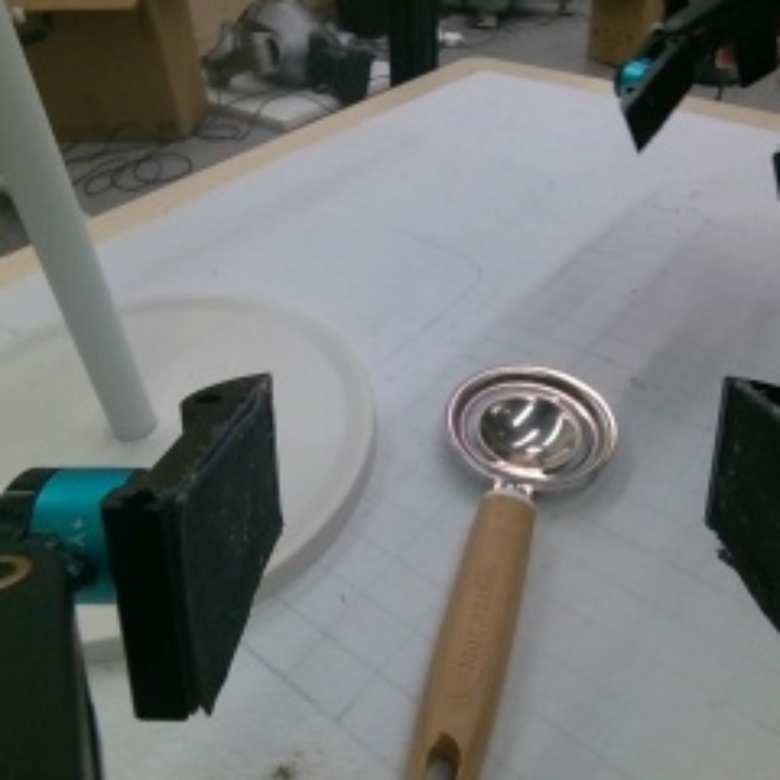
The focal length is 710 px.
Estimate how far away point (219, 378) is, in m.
0.33
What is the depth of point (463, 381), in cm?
31.8
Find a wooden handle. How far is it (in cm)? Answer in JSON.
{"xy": [466, 677], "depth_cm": 21.1}
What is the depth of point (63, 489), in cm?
7.9
